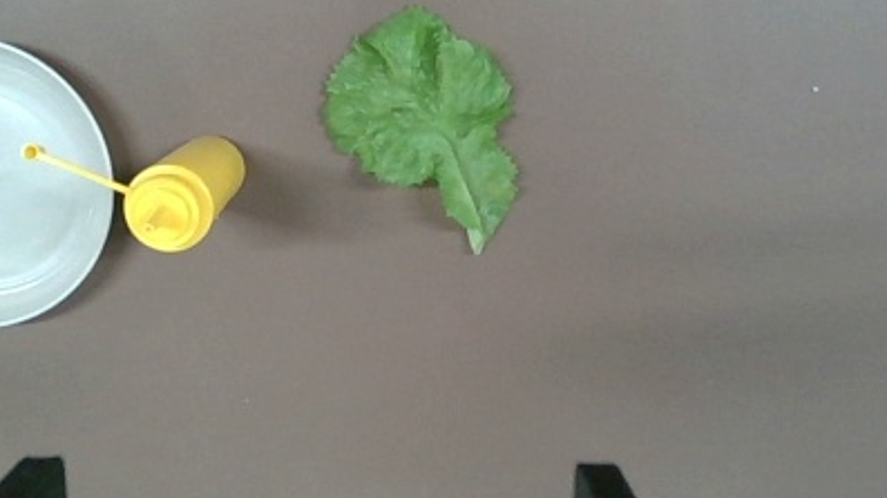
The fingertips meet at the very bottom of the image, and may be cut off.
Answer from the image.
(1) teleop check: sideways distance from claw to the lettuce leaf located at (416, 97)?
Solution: 1.4 inches right to line up with the lettuce leaf located at (416, 97).
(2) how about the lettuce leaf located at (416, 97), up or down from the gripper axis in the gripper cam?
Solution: Up, toward the lettuce leaf located at (416, 97).
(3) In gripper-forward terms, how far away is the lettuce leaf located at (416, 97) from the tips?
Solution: About 16.5 inches along the axis.
